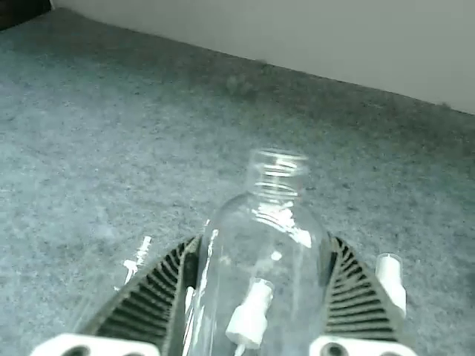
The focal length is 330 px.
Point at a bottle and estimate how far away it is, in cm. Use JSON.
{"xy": [263, 237], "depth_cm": 10.9}
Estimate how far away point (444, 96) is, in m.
0.402
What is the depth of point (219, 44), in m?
0.517
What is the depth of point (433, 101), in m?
0.412
